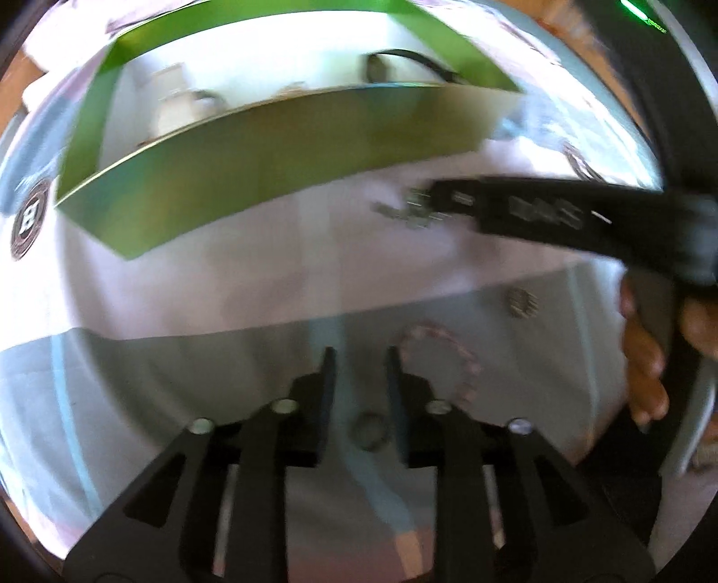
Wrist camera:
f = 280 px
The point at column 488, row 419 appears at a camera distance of 0.122 meters.
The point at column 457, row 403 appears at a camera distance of 0.122 meters.
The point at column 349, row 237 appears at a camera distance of 0.132 meters.
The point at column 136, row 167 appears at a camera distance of 0.069 meters.
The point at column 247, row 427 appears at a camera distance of 0.066 meters.
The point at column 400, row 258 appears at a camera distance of 0.135 meters.
